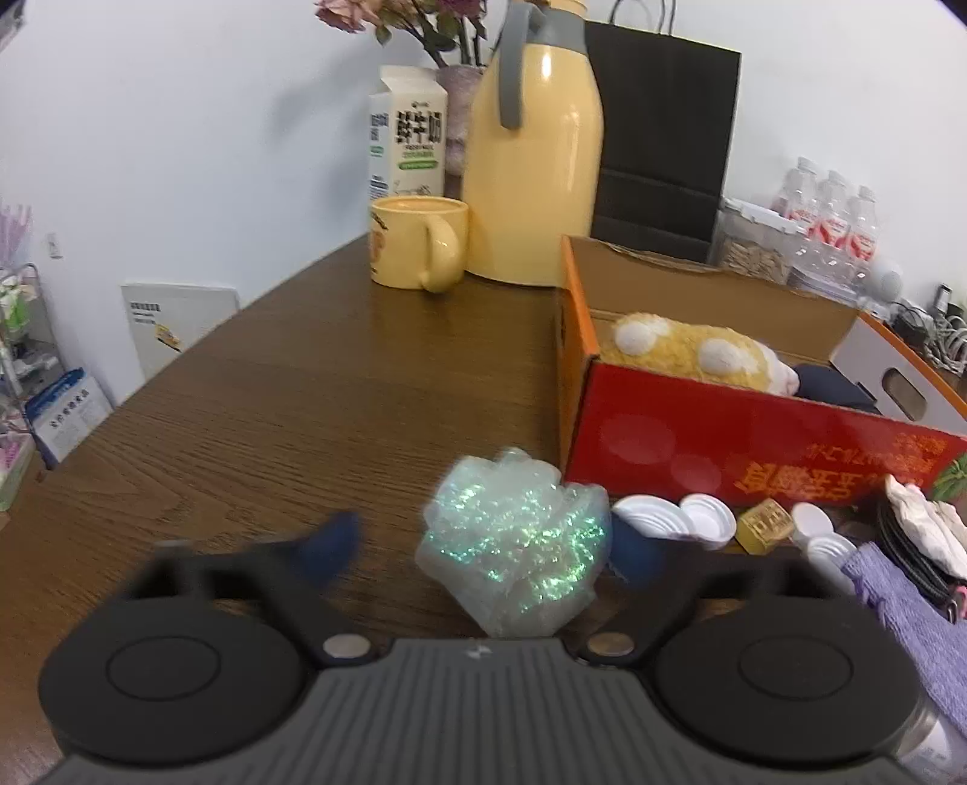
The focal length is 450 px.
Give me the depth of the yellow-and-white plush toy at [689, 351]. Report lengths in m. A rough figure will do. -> About 0.21 meters
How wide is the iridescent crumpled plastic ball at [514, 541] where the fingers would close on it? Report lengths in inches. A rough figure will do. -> About 2 inches
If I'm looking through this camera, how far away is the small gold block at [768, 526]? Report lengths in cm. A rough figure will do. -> About 18 centimeters
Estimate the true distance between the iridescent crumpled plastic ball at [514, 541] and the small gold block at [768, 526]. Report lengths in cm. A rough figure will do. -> About 14 centimeters
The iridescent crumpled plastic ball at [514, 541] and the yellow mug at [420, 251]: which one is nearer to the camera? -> The iridescent crumpled plastic ball
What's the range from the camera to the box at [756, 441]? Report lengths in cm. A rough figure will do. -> About 17 centimeters
